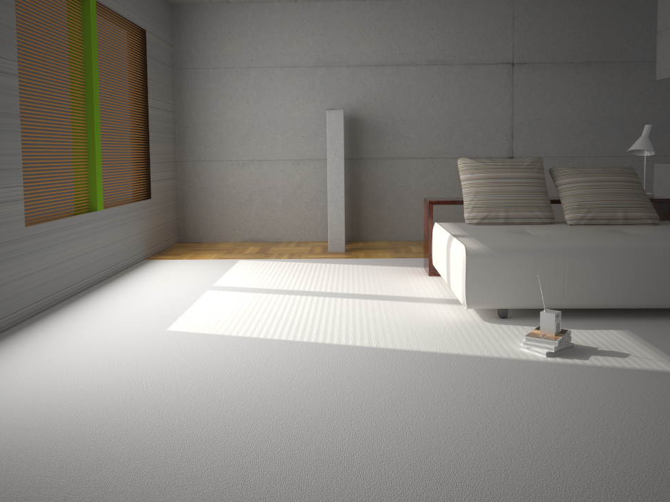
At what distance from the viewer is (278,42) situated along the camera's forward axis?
7.90 meters

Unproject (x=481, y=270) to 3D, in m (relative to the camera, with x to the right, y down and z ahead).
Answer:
(1.00, 0.13, 4.26)

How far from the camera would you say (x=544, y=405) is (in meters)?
2.93

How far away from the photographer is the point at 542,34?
7795mm

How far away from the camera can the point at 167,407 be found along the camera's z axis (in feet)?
9.67

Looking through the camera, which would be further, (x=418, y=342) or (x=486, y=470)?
(x=418, y=342)

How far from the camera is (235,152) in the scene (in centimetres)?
814

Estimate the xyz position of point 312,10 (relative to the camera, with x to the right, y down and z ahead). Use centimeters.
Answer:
(-30, -312, 782)

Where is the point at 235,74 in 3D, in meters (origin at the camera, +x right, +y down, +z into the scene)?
(-1.32, -2.32, 7.98)

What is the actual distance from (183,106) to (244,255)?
233 centimetres

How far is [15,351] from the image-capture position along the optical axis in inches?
149

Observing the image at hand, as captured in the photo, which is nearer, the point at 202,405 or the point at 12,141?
the point at 202,405

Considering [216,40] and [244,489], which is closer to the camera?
[244,489]

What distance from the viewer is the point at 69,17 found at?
5.14 meters

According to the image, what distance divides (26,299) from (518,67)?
6333mm

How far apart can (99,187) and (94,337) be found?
2114 mm

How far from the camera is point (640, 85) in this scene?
25.8 feet

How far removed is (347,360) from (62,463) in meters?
1.60

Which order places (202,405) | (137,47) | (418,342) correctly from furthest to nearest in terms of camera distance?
1. (137,47)
2. (418,342)
3. (202,405)

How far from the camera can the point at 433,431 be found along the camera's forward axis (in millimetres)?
2671

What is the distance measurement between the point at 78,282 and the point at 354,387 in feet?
10.4

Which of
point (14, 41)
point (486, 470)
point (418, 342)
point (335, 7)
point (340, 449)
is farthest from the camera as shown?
point (335, 7)

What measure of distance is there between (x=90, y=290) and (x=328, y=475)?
377 cm
